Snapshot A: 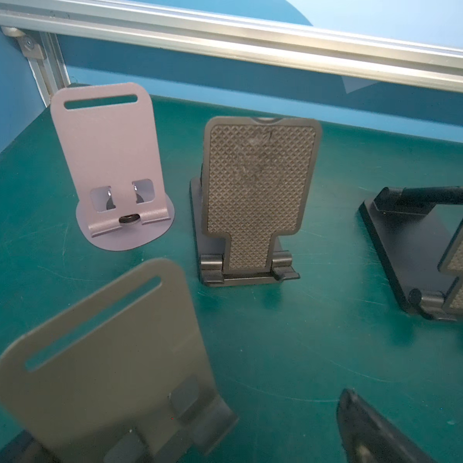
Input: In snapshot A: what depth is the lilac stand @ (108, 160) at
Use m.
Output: 0.167m
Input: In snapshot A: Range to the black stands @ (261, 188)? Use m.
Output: 0.157m
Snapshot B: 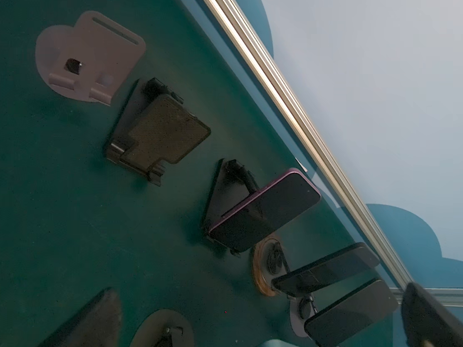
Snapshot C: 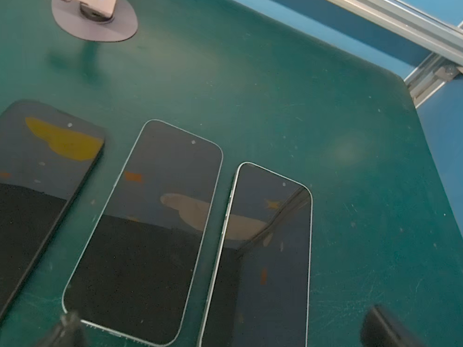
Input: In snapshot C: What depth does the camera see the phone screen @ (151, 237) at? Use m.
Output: 0.214m
